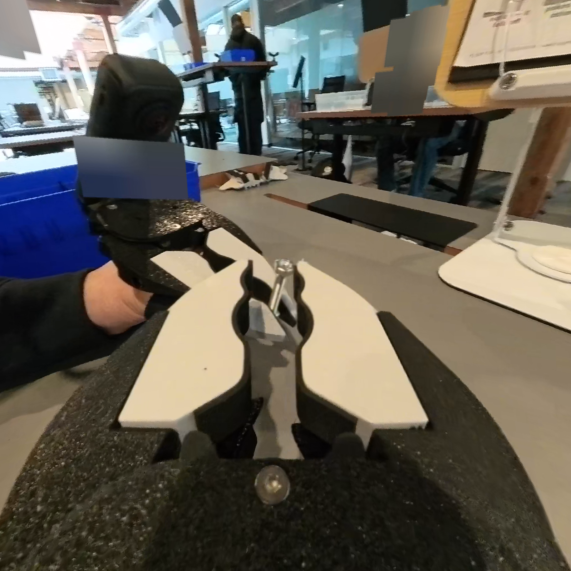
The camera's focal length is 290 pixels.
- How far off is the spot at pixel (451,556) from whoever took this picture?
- approx. 42 millimetres
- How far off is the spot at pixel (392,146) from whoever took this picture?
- approx. 2157 millimetres
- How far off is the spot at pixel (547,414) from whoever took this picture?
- approx. 178 millimetres
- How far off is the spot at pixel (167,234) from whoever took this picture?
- approx. 185 millimetres
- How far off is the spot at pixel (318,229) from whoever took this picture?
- approx. 436 millimetres
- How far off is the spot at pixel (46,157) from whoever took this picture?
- approx. 1180 millimetres
